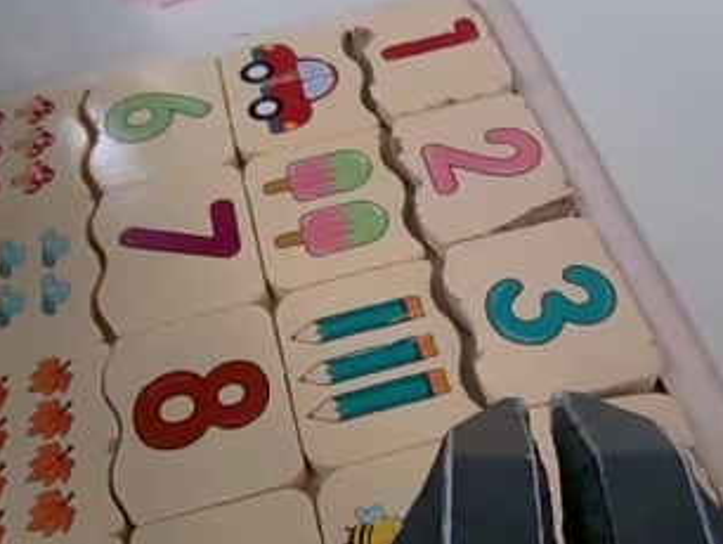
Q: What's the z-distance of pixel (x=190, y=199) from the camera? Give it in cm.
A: 17.8 centimetres.
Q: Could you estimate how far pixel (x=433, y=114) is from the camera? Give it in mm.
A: 184 millimetres.
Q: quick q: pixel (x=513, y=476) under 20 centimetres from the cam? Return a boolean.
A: True
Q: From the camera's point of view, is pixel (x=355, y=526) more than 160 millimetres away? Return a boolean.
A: False
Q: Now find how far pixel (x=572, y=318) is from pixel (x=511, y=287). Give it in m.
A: 0.012 metres.
